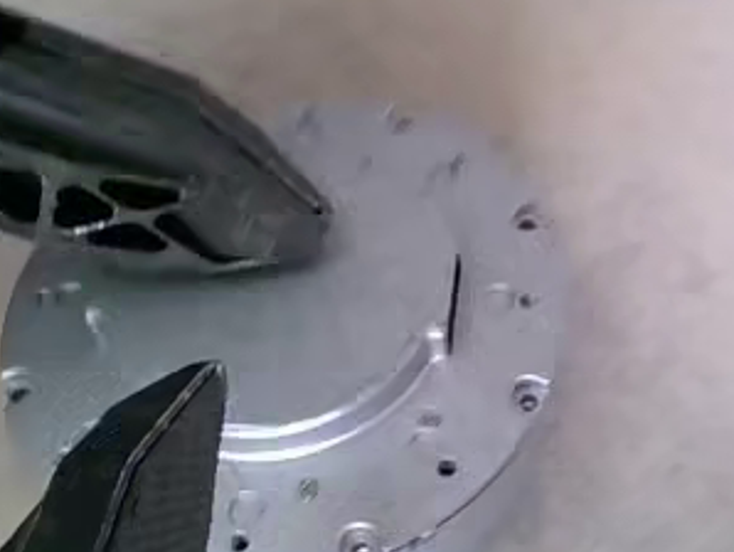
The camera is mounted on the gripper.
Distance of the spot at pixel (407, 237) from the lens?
Roughly 0.155 m.

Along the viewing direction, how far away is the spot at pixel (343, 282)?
The camera is 0.150 m from the spot at pixel (343, 282).

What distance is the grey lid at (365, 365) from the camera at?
Depth: 0.142 m.

